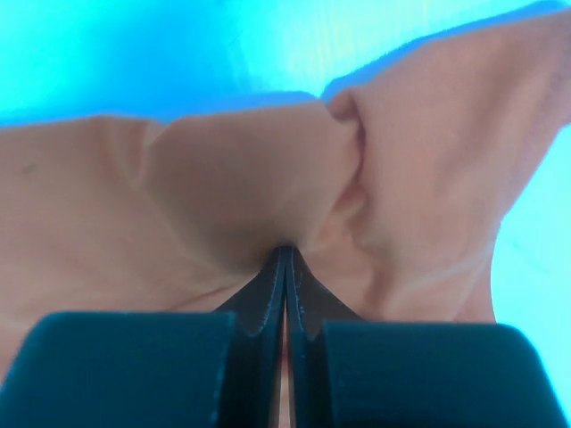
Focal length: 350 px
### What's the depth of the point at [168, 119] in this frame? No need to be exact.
I'd estimate 12 centimetres.

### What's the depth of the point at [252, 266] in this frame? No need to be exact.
I'd estimate 15 centimetres.

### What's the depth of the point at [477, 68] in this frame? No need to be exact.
I'd estimate 12 centimetres.

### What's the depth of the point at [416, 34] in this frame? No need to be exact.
I'd estimate 12 centimetres.

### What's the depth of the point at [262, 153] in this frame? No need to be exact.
I'd estimate 12 centimetres.

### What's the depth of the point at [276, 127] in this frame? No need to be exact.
I'd estimate 12 centimetres.

